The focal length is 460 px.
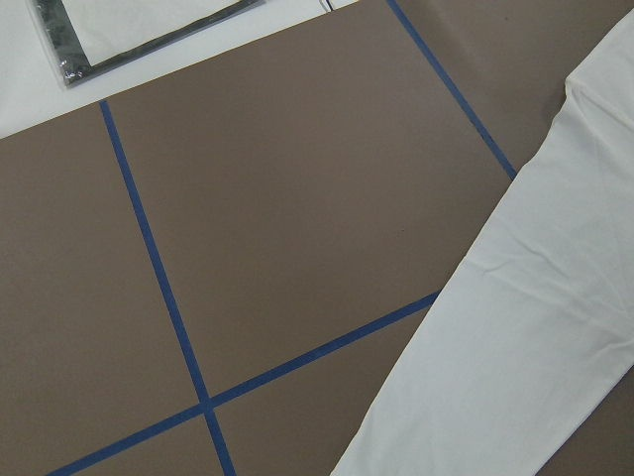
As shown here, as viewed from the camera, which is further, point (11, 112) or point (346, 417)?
point (11, 112)

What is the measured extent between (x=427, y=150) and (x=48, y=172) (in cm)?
44.9

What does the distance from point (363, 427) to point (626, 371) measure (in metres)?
0.26

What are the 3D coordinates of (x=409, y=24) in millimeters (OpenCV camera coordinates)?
(121, -284, 604)

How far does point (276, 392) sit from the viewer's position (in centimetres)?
44.6

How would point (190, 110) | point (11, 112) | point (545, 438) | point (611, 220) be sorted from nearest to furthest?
point (545, 438) < point (611, 220) < point (190, 110) < point (11, 112)

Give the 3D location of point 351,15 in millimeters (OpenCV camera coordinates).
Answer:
(45, -300, 614)

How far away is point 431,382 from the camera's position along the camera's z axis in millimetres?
442

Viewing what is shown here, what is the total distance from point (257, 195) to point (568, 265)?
340 millimetres

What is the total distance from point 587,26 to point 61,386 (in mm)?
747

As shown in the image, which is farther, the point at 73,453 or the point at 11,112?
the point at 11,112

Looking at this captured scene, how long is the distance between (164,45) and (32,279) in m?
0.44

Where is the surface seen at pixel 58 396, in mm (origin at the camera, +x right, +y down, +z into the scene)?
(-255, 153, 453)

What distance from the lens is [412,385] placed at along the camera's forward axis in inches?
17.40

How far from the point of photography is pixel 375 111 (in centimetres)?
55.7

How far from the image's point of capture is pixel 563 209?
0.50 m

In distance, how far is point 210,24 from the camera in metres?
0.76

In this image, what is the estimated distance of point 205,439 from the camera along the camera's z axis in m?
0.43

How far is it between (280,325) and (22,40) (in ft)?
2.24

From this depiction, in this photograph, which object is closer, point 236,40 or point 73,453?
point 73,453

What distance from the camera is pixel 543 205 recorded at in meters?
0.50

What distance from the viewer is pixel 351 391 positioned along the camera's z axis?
1.456 feet

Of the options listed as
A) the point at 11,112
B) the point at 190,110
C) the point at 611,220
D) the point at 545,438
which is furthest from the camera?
the point at 11,112
